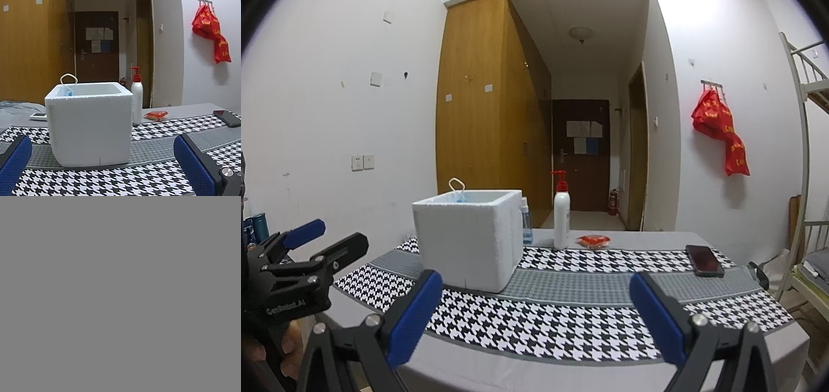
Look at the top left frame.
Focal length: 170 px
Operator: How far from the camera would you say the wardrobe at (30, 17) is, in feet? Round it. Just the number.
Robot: 4
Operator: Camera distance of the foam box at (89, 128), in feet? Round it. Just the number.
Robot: 1
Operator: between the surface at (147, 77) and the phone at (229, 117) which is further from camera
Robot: surface at (147, 77)
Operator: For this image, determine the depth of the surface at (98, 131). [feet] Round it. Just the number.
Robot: 1
